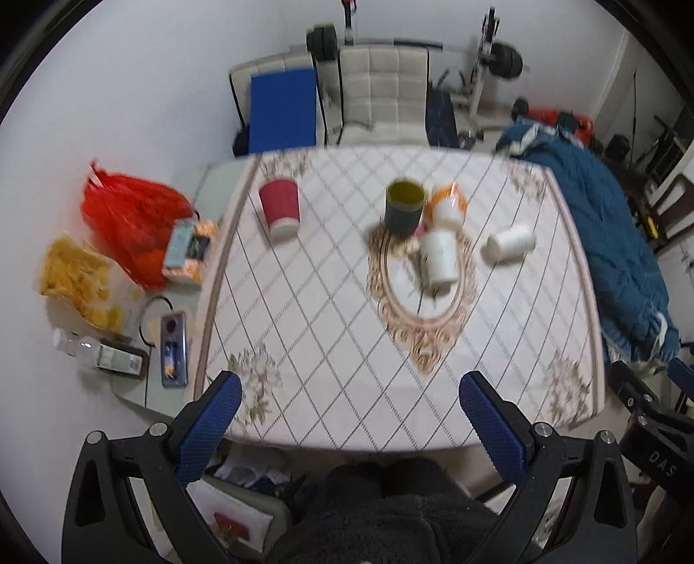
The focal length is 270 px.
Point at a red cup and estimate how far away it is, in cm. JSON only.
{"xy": [280, 208], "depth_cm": 50.2}
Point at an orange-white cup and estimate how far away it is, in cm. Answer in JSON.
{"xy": [449, 204], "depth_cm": 47.6}
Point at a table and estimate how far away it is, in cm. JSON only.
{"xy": [329, 390], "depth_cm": 43.7}
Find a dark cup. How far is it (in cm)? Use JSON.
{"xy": [404, 206], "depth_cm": 43.0}
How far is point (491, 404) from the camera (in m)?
0.088
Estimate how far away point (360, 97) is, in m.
1.011
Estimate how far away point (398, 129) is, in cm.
110.7
